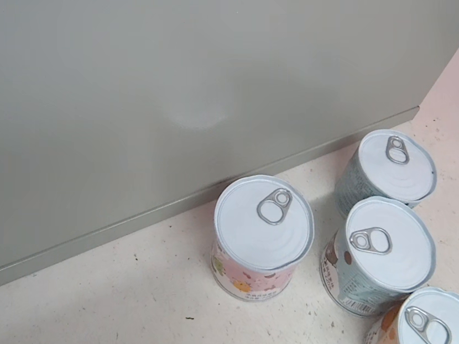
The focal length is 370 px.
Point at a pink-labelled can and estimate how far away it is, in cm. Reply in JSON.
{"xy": [264, 215], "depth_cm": 27.7}
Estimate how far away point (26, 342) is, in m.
0.25
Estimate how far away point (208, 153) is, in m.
0.29
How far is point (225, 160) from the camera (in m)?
0.31
